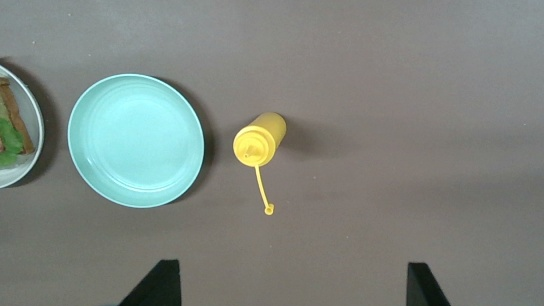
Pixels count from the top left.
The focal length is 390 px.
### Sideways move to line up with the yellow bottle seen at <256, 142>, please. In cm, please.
left: 5.9 centimetres

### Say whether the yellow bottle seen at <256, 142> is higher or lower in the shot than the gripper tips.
higher

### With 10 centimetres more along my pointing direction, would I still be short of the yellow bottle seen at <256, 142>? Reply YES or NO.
YES

